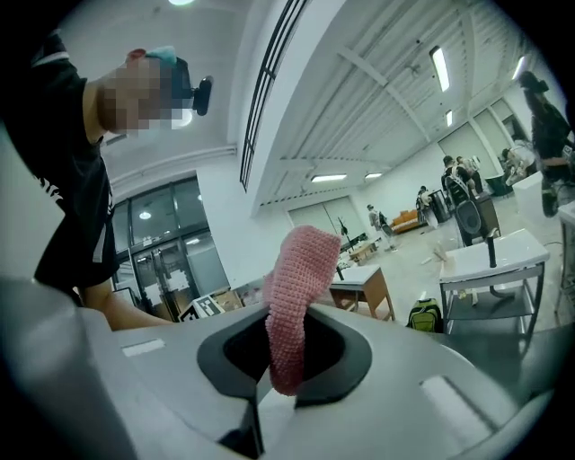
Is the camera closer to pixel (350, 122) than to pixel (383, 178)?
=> yes
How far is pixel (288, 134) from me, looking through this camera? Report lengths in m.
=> 1.82
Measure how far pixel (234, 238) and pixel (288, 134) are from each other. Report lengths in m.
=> 2.88
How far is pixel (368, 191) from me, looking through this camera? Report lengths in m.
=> 5.98
